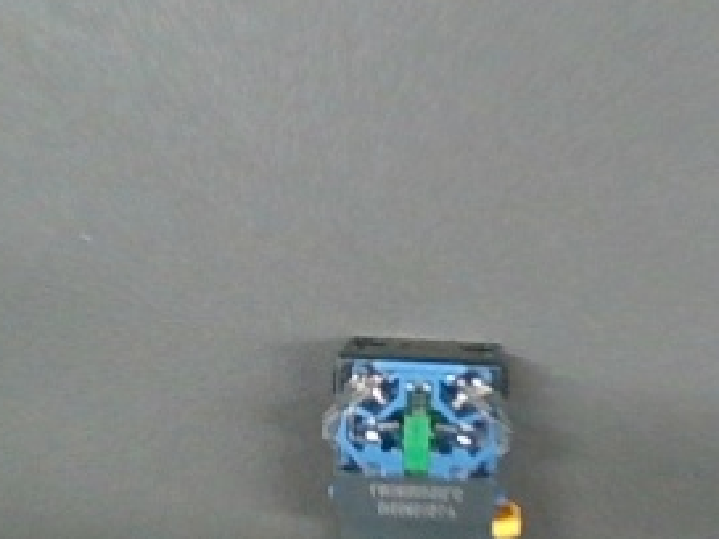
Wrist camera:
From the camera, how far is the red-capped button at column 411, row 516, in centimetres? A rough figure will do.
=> 20 cm
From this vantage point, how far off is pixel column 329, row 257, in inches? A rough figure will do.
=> 9 in
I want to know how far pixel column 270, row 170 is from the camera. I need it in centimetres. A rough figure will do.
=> 23 cm
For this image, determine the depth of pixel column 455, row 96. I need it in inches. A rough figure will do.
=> 9 in
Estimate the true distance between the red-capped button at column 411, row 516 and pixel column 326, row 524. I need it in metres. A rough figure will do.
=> 0.04 m
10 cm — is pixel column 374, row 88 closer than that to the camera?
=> No
